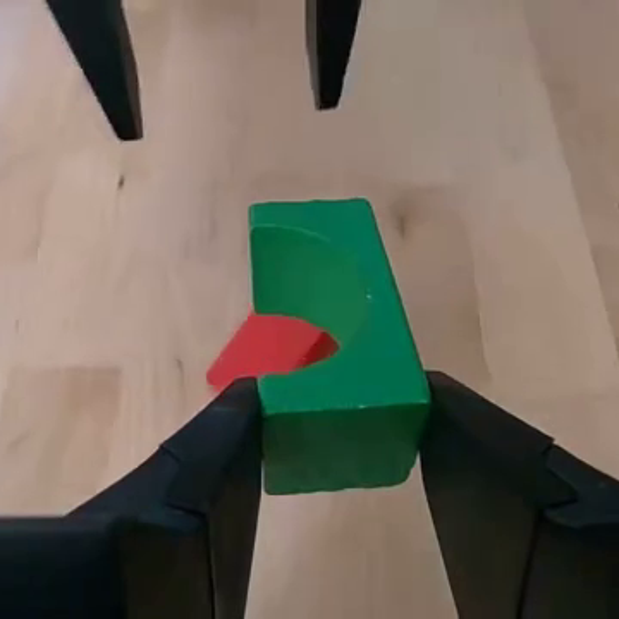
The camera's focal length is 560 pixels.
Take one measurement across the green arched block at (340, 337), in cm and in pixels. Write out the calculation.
Actual size ≈ 6.4 cm
Edges: (331, 202), (350, 487)
Size in the image = √((350 − 331)² + (487 − 202)²) = 286 px
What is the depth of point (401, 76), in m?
0.274
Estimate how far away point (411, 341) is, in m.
0.103
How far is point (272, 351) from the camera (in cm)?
20.2
